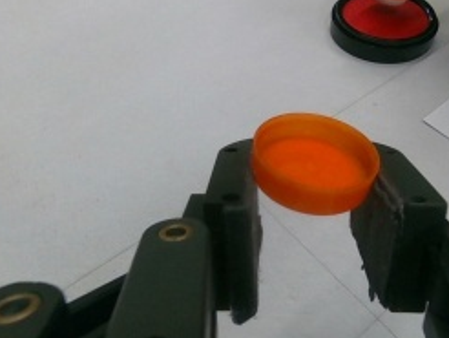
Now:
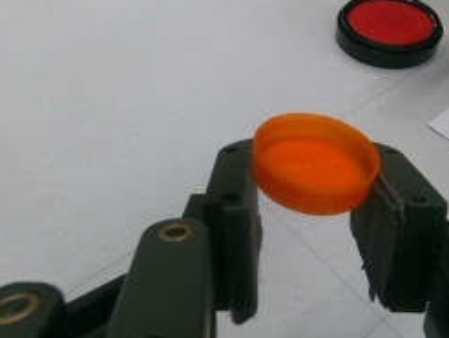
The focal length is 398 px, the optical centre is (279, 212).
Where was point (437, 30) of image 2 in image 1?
[432, 23]
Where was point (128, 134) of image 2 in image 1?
[120, 131]
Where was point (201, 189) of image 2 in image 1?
[199, 188]
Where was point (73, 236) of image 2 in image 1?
[64, 236]
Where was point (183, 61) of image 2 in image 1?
[175, 57]
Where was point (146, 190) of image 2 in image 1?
[138, 189]
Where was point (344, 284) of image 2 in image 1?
[338, 282]
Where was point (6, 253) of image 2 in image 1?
out of view
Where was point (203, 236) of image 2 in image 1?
on the gripper
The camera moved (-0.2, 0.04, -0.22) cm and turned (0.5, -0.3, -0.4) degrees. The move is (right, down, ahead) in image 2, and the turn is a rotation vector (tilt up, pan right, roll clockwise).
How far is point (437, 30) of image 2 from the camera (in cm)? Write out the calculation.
Match in image 1: (432, 23)
Lens distortion: small
Without the rotation = (432, 23) rotated by (-0.5, 0.3, 0.4) degrees = (435, 28)
Disparity in x = 435 - 437 = -2 px, too small to triangulate
Depth ≈ 25.4 cm
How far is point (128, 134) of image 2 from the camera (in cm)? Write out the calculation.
Match in image 1: (120, 131)
Lens distortion: small
Without the rotation = (120, 131) rotated by (-0.5, 0.3, 0.4) degrees = (123, 134)
Disparity in x = 123 - 128 = -5 px, too small to triangulate
Depth ≈ 21.4 cm
